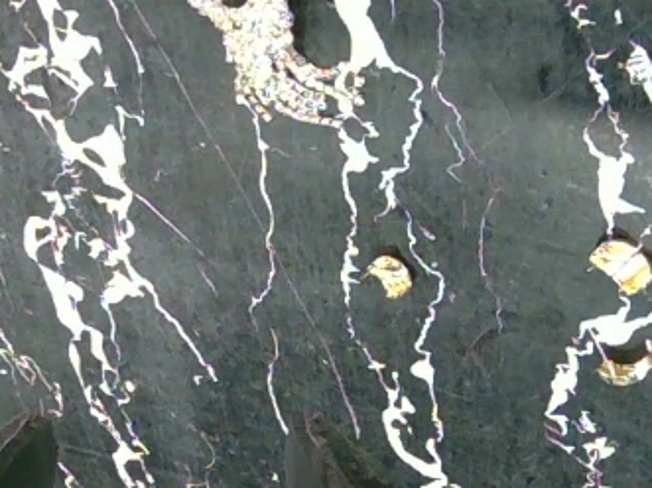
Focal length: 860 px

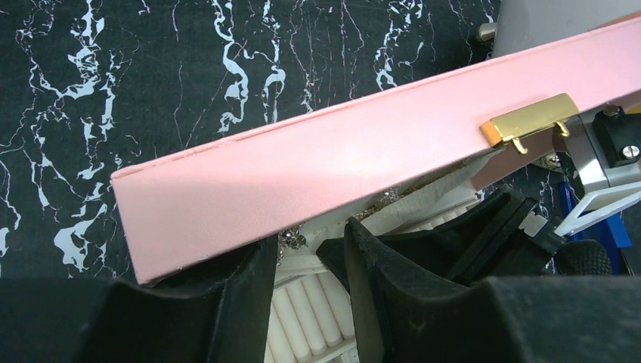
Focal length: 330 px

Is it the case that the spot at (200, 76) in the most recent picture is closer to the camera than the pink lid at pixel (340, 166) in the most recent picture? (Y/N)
N
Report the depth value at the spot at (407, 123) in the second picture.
9.3 cm
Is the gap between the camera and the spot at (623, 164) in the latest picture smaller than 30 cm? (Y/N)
Y
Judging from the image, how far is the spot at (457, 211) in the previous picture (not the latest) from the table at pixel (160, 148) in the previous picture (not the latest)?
9.4 cm
